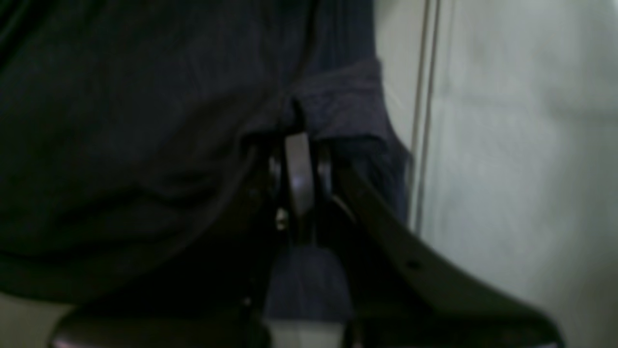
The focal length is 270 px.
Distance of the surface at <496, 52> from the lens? 18.6 centimeters.
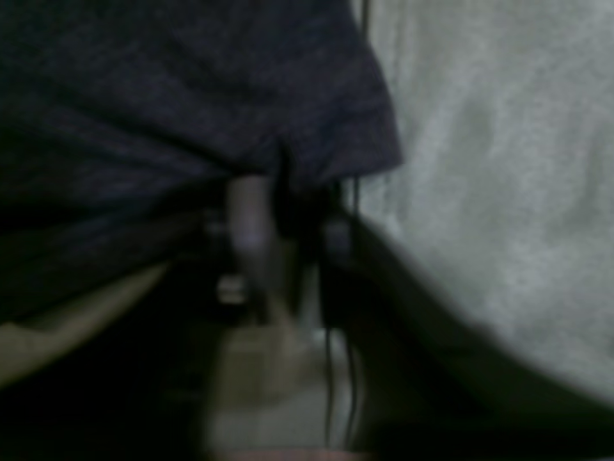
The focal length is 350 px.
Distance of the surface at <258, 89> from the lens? 10.4 centimeters.
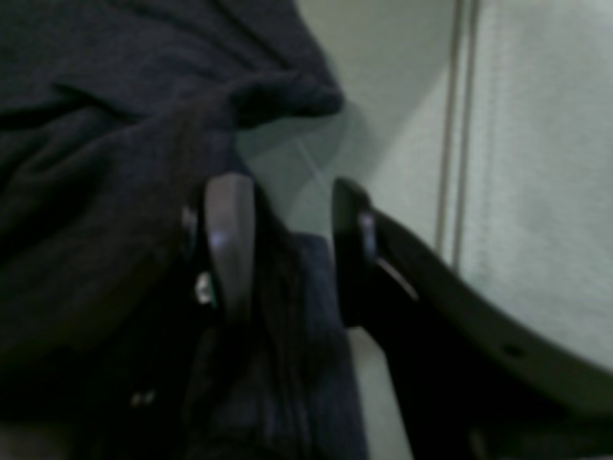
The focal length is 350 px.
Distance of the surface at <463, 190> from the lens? 15.4 centimeters.
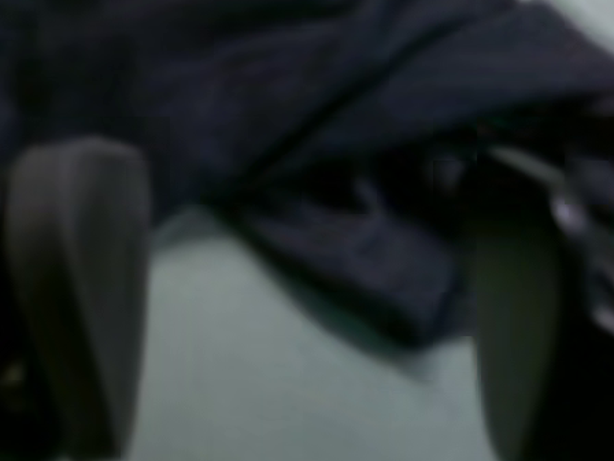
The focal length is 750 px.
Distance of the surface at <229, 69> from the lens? 30.2 centimeters.
